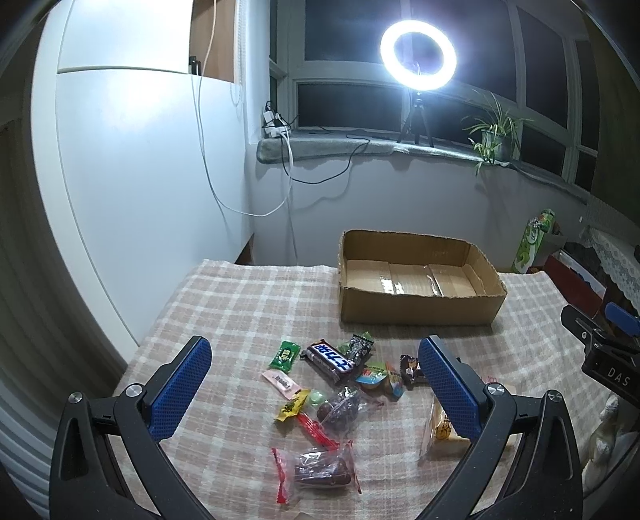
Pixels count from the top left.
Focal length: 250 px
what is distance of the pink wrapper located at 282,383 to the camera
about 9.9 inches

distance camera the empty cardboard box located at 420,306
about 11.7 inches

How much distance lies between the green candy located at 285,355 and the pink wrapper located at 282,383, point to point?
about 1.6 inches

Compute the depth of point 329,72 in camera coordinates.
about 43.6 inches

